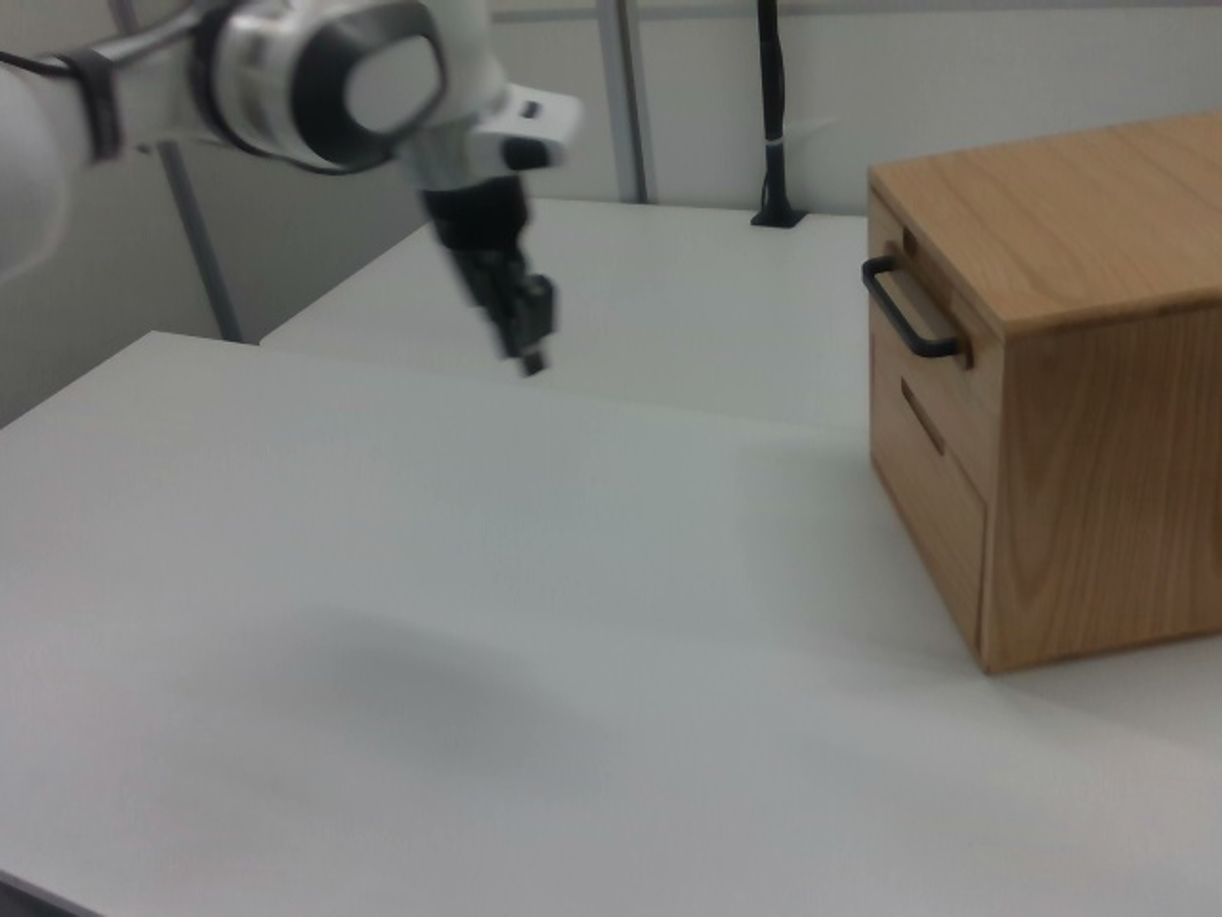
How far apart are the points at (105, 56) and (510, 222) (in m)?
0.277
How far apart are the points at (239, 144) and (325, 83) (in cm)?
10.6
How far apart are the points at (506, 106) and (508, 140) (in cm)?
3.1
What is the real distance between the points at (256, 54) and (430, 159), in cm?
13.8
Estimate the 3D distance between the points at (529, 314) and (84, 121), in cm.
31.4
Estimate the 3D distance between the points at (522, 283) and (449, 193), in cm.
8.1
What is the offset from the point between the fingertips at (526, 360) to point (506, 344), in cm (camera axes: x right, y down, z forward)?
-1.6, -1.2, 0.0
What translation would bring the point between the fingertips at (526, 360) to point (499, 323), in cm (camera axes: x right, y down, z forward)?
-2.0, -2.8, -1.4
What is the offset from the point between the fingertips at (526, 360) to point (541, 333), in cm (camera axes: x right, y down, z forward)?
1.6, -1.5, -6.3
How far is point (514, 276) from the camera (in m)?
0.845
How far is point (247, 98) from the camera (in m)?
0.686
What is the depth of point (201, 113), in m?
0.727
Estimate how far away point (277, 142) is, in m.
0.698
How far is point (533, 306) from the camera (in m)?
0.841
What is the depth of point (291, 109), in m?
0.669
